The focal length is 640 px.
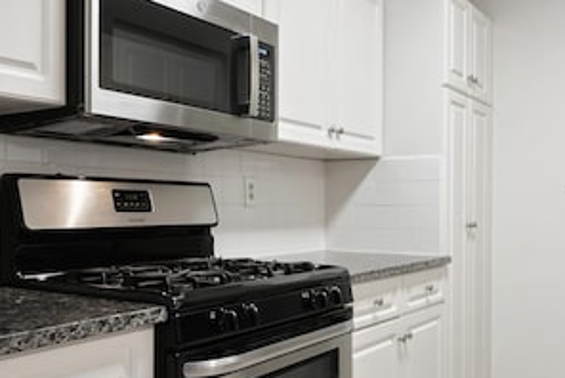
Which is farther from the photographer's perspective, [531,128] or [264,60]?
[531,128]

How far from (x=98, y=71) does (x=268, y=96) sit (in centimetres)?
68

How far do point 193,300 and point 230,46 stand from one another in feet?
2.94

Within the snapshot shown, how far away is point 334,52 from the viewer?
2644mm

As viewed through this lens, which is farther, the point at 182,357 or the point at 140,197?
the point at 140,197

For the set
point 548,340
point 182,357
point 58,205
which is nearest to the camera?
point 182,357

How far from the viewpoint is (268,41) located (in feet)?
7.10

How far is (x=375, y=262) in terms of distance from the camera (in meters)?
2.55

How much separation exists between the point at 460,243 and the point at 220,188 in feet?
4.13

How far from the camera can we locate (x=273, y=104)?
216 centimetres

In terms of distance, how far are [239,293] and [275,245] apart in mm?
1278

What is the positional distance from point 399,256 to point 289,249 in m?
0.51

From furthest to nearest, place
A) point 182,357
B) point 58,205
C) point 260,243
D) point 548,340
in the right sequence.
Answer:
point 548,340, point 260,243, point 58,205, point 182,357

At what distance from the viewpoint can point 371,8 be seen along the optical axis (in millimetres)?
2937

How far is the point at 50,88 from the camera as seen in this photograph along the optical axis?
157cm

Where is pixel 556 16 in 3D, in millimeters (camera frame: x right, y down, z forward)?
(1447, -911, 3317)

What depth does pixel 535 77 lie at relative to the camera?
3376 millimetres

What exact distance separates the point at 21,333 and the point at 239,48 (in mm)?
1169

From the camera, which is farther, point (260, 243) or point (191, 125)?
point (260, 243)

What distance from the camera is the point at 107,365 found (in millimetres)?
1323

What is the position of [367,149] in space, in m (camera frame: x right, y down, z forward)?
(0.39, -0.18, 2.91)

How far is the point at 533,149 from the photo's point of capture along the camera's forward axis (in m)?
3.38

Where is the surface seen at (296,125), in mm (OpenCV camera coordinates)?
(56, -241, 2401)
